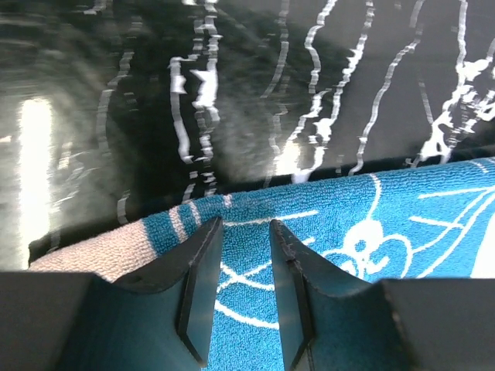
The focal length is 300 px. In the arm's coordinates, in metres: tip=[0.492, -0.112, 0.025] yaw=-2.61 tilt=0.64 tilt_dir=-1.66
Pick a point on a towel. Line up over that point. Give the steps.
Towel: pixel (421, 222)
Going straight down, the gripper lands at: (243, 226)
Gap right in the picture: about 0.128 m
Gap up in the picture: about -0.021 m
Picture right, in the arm's axes = (cos(yaw), sin(yaw)) = (cos(-2.61), sin(-2.61)) = (-0.862, -0.507)
Picture up, in the arm's axes = (-sin(yaw), cos(yaw)) = (0.507, -0.862)
Move = gap right * picture right + gap up * picture up = 0.128 * (-0.862, -0.507) + (-0.021) * (0.507, -0.862) = (-0.121, -0.047) m
Target = tip + move = (0.492, -0.112) + (-0.121, -0.047) = (0.371, -0.159) m
Distance to move = sqrt((-0.121)^2 + (-0.047)^2) = 0.130 m
Already lined up (within 0.02 m)? 0.130 >= 0.02, so no
